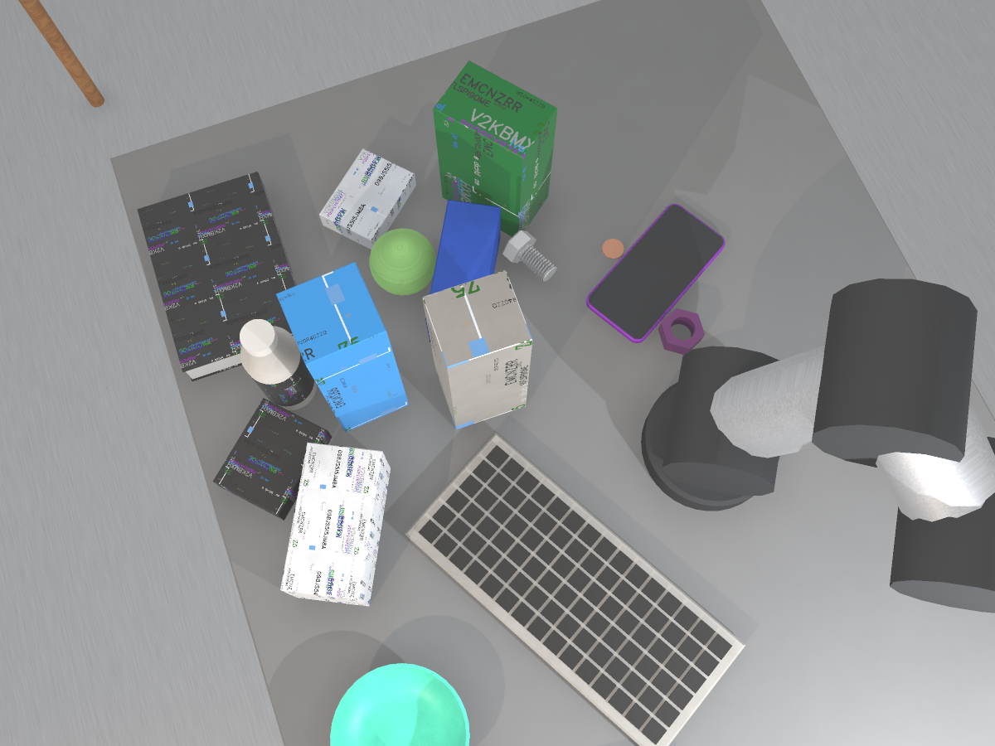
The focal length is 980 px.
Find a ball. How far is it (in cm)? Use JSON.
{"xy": [402, 261], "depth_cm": 94.4}
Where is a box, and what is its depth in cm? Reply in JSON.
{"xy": [345, 346], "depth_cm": 76.2}
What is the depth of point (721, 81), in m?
1.081
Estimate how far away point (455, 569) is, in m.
0.903
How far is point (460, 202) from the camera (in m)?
0.955
